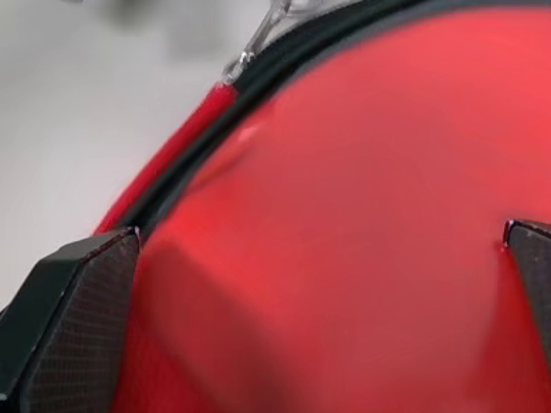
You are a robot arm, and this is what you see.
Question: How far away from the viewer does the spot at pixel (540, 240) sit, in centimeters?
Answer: That's 9.1 centimeters.

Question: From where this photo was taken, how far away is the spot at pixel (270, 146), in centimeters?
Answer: Depth: 11.4 centimeters.

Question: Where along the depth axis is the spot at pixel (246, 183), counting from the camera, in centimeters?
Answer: The camera is 11.1 centimeters from the spot at pixel (246, 183).

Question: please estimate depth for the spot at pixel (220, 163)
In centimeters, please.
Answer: 11.4 centimeters.

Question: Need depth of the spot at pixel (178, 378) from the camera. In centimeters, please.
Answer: Approximately 9.3 centimeters.

